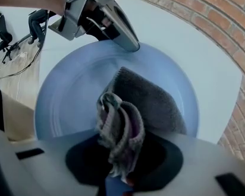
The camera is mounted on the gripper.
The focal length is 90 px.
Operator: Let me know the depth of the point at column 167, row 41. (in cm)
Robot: About 22.0 cm.
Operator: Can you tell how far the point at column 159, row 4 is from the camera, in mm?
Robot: Depth: 321 mm.
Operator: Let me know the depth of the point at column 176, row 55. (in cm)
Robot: Around 19.8 cm.
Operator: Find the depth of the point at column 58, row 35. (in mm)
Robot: Approximately 232 mm.
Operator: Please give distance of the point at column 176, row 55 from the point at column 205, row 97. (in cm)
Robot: I get 12.7 cm.
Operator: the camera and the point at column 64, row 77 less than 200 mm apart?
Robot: Yes
